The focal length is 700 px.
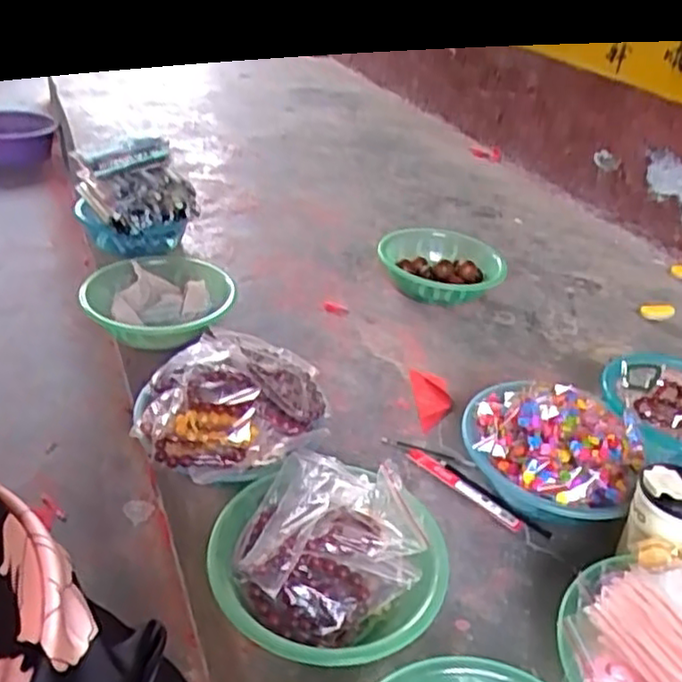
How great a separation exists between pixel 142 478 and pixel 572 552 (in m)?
0.674

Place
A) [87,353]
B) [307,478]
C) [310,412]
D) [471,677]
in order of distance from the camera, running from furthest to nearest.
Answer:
[87,353] → [310,412] → [307,478] → [471,677]

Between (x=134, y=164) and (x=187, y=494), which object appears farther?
(x=134, y=164)

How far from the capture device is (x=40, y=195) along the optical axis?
211.8 centimetres

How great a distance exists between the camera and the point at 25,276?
1731mm

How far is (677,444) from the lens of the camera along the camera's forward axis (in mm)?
909

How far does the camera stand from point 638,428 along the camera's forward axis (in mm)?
905

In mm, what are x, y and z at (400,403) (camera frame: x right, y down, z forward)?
(90, 94, 1049)

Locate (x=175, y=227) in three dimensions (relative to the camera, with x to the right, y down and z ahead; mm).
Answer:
(-344, -237, 1445)

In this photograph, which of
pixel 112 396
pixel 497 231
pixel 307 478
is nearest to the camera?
pixel 307 478

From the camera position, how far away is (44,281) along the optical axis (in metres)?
1.715

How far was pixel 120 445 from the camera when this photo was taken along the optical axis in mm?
1213

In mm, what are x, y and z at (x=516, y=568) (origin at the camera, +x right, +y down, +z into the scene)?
(199, 258, 789)

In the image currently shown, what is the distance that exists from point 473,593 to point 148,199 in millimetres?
956

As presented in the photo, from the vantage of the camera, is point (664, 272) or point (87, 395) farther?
point (664, 272)

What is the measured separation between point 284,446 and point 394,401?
260mm

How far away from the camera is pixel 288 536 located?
0.700m

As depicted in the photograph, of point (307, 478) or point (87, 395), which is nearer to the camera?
point (307, 478)

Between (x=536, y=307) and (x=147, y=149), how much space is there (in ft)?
2.637

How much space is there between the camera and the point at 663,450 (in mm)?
907

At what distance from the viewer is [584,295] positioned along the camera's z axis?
1.421 m

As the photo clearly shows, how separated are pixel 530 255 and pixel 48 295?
44.80 inches

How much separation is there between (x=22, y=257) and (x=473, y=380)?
4.261ft
